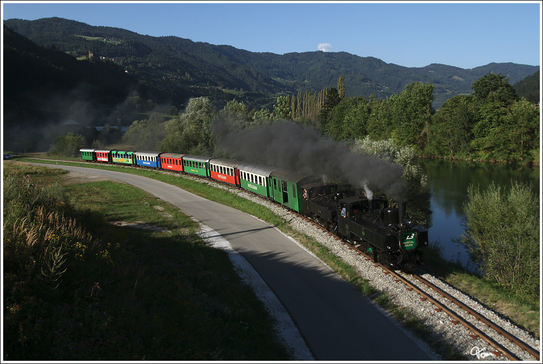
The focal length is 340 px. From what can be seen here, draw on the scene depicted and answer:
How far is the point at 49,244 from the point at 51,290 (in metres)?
1.20

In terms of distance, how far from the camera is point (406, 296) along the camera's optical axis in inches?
490

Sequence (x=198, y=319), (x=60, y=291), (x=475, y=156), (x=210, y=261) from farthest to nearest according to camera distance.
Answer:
(x=475, y=156) → (x=210, y=261) → (x=198, y=319) → (x=60, y=291)

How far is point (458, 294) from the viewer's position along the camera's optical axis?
41.6 ft

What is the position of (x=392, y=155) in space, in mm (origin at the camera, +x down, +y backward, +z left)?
(-2337, -29469, -10527)

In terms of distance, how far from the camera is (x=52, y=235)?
346 inches

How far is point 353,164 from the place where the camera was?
19922mm

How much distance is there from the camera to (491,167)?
5069 centimetres

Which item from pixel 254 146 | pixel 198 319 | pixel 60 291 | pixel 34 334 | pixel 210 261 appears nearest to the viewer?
pixel 34 334

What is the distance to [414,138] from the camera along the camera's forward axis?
2699 inches

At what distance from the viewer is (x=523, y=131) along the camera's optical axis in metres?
50.1

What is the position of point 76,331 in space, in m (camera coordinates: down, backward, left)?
(3.15, -7.14, 4.12)

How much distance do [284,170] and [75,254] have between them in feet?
55.6

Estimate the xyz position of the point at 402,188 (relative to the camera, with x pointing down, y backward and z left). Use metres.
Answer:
(0.29, -15.79, -6.11)

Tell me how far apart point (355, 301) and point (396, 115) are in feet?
216

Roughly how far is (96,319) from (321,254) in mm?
11324

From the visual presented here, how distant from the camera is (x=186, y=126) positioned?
55.9 meters

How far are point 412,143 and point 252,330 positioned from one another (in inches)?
2608

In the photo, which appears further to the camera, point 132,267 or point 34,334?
point 132,267

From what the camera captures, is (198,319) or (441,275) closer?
(198,319)

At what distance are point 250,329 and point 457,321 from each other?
6.52m

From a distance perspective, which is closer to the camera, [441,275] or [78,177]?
[441,275]

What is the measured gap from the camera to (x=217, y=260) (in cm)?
1622
